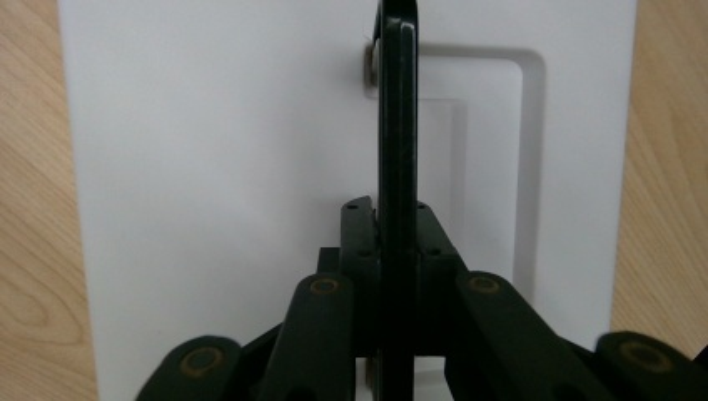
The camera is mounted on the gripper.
Relative to the camera, is the point at column 468, row 283 nearer than the point at column 481, row 187?
[A] Yes [B] No
A
What's the length of the vector from the point at column 273, row 314 to the point at column 638, row 151?
[A] 0.04 metres [B] 0.17 metres [C] 0.02 metres [D] 0.08 metres
B
In the actual world, the point at column 481, row 187 is how far from the point at column 179, row 256?
[A] 0.11 metres [B] 0.06 metres
A
Say the depth of the point at column 162, row 154.
[A] 0.13 metres [B] 0.07 metres
A
